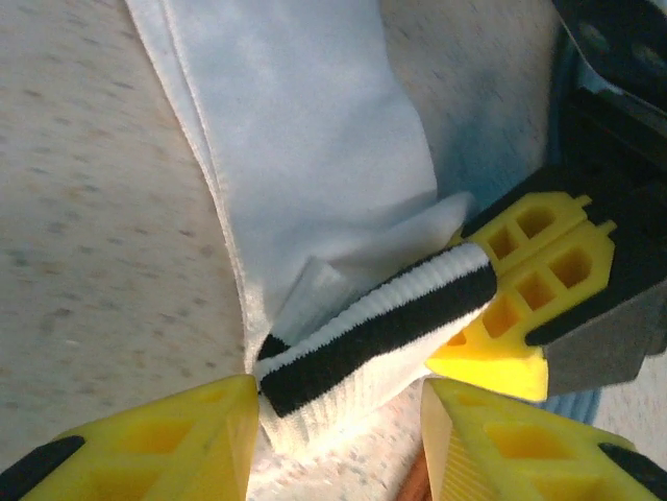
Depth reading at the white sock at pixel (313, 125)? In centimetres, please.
13.9 cm.
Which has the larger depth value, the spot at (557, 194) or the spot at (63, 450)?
The spot at (557, 194).
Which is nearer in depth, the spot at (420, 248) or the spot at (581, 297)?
The spot at (581, 297).
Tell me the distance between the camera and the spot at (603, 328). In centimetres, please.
10.4 cm.
